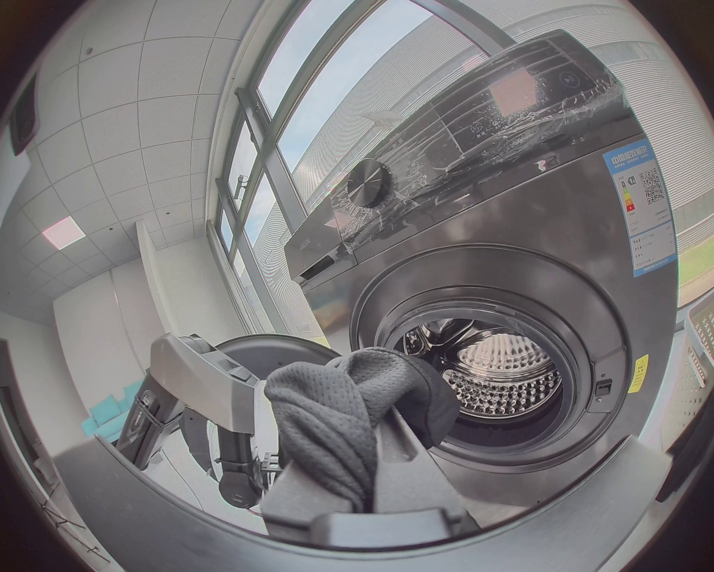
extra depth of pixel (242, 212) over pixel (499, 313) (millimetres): 2000
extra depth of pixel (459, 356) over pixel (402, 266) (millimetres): 311
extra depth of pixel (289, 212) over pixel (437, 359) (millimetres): 740
